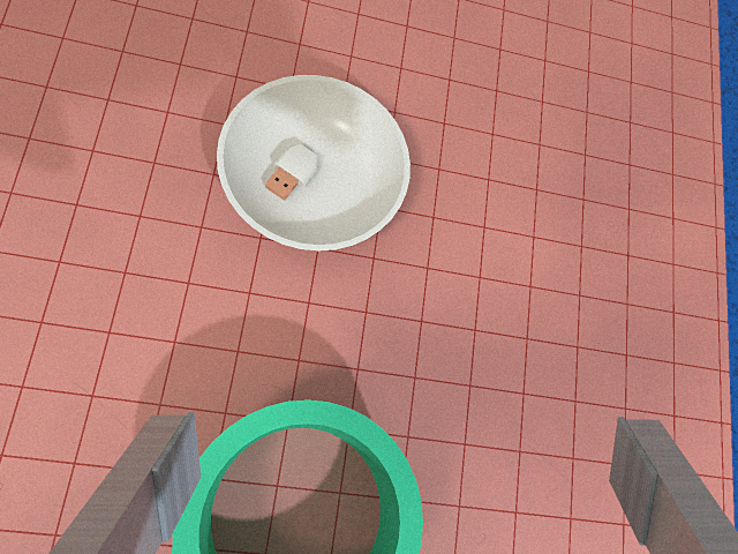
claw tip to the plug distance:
19.4 cm
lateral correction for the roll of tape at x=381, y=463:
Left
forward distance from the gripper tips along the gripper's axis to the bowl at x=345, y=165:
19.7 cm
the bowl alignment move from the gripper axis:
3.4 cm to the left / 4.1 cm up
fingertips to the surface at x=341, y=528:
3.1 cm to the left / 11.0 cm down / 9.9 cm forward
